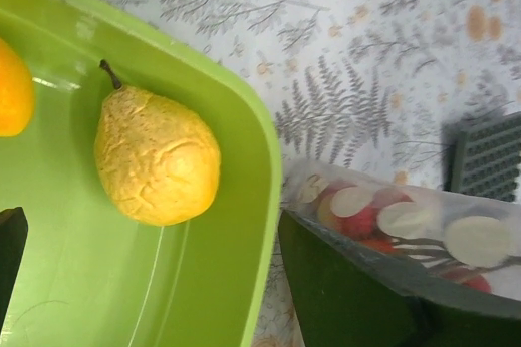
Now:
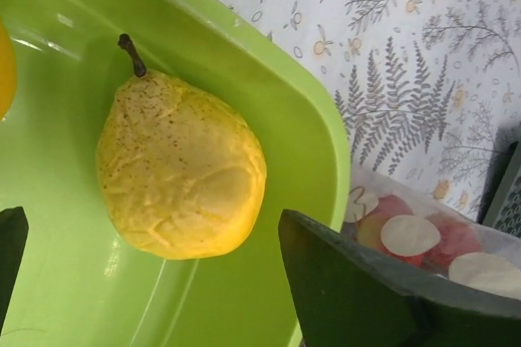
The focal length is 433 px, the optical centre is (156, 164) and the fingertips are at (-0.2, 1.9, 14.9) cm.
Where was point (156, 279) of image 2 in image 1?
[156, 246]
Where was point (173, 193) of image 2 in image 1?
[148, 163]
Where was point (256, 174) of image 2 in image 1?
[207, 148]
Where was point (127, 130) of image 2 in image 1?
[113, 125]
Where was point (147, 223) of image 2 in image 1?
[133, 189]
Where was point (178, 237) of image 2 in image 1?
[157, 198]
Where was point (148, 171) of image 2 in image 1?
[129, 151]
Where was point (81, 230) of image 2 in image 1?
[89, 213]
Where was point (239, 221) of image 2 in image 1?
[199, 182]
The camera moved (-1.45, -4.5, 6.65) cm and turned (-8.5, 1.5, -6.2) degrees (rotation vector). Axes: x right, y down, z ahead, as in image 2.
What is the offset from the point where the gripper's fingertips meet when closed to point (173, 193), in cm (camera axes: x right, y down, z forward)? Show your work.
Match in image 1: (148, 163)
Lens distortion: small
Without the rotation = (148, 163) rotated by (8.5, -1.5, 6.2) degrees = (140, 97)
Disparity in y = 97 − 193 = -96 px
Pixels from centre = 97 − 164 = -67 px
Depth = (focal length × move down − pixels from centre × move ahead) ÷ disparity = (433 × (-4.5) − (-67) × 6.65) ÷ (-96) = (-1948.5 − (-445.55)) ÷ (-96) = -1502.95 ÷ (-96) = 15.7 cm
Right of the camera = (x − centre x) × depth ÷ focal length = (173 − 156) × 15.7 ÷ 433 = 0.6 cm
Down from the camera = (y − centre y) × depth ÷ focal length = (193 − 164) × 15.7 ÷ 433 = 1.1 cm
From the fingertips = (right, down, depth) − fingertips = (0.6, 1.1, 15.7) − (-0.2, 1.9, 14.9) = (0.8, -0.8, 0.8) cm
Between the fingers? maybe
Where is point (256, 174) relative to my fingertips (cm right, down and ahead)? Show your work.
Match in image 1: (207, 148)
Lens distortion: small
Without the rotation = (207, 148) rotated by (8.5, -1.5, 6.2) degrees = (201, 88)
Disparity in y = 88 − 174 = -86 px
Pixels from centre = 88 − 164 = -76 px
Depth = (focal length × move down − pixels from centre × move ahead) ÷ disparity = (433 × (-4.5) − (-76) × 6.65) ÷ (-86) = (-1948.5 − (-505.4)) ÷ (-86) = -1443.1 ÷ (-86) = 16.8 cm
Right of the camera = (x − centre x) × depth ÷ focal length = (256 − 156) × 16.8 ÷ 433 = 3.9 cm
Down from the camera = (y − centre y) × depth ÷ focal length = (174 − 164) × 16.8 ÷ 433 = 0.4 cm
From the fingertips = (right, down, depth) − fingertips = (3.9, 0.4, 16.8) − (-0.2, 1.9, 14.9) = (4.1, -1.5, 1.9) cm
Between the fingers? no
